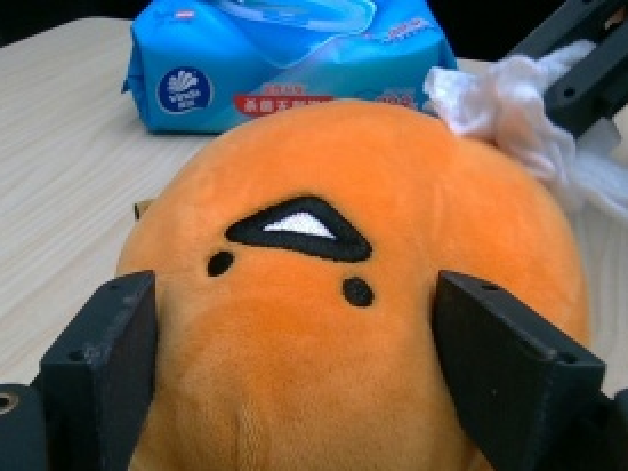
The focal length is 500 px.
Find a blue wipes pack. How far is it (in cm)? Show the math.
Location: (236, 60)
Edges: (131, 66), (455, 66)
Size in pixels = 455 − 131 = 324 px
Actual size ≈ 19.6 cm
Distance = focal length × actual size / size in pixels = 500 × 19.6 / 324 = 30.2 cm
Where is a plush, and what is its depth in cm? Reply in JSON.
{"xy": [307, 451], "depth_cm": 7.4}
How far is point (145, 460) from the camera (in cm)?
8.7
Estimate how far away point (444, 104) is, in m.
0.145
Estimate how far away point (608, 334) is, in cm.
19.2
